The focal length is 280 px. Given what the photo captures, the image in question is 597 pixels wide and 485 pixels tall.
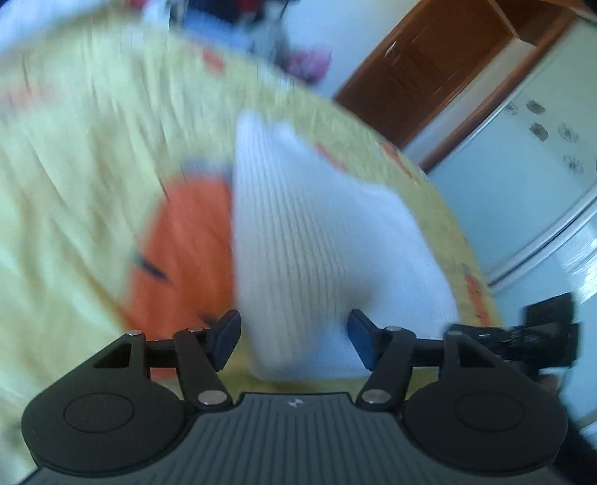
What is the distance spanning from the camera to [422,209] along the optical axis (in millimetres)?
545

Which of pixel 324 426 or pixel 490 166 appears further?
pixel 490 166

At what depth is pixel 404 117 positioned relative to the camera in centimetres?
222.1

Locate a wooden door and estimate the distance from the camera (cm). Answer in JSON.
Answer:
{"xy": [421, 63], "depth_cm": 180.4}

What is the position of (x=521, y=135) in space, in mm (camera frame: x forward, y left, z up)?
(918, -1080, 536)

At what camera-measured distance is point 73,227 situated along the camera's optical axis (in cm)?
13.1

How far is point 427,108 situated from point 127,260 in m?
2.717

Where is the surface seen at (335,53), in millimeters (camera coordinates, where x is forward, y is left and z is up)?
(1818, -324, 1553)

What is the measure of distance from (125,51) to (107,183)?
245 millimetres

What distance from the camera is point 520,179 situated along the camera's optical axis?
2.976 feet

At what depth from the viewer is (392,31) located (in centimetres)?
162.5

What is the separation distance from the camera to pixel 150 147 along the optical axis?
0.206 m

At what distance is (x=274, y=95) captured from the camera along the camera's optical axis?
45.2 cm

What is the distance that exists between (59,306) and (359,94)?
2460mm

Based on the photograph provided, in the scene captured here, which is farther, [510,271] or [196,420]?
[510,271]

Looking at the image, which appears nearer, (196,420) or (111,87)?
(196,420)

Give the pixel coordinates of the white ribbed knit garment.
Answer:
(298,238)

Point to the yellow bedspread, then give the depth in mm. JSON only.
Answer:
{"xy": [82, 194], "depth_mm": 144}

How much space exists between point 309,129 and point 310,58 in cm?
165.1

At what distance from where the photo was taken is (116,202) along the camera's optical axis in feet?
0.528
